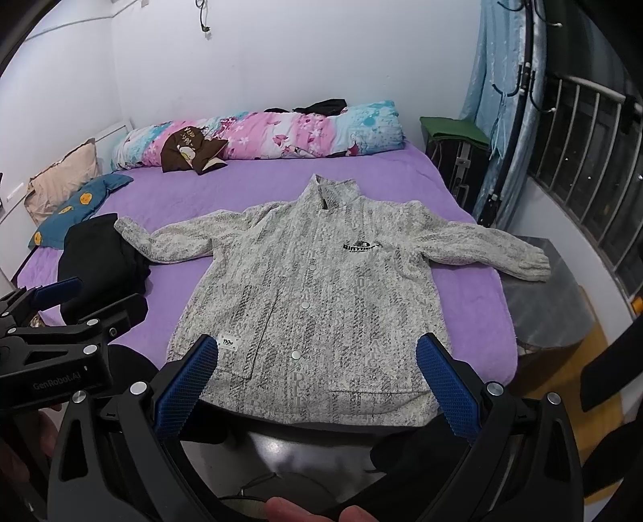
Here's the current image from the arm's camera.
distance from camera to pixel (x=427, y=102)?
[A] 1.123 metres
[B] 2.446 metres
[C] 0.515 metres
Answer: A
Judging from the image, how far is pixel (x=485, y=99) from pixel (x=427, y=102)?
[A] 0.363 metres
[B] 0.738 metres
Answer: A
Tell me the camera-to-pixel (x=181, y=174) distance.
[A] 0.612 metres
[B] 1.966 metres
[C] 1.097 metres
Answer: C
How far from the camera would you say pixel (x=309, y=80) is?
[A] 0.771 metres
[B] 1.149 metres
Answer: B
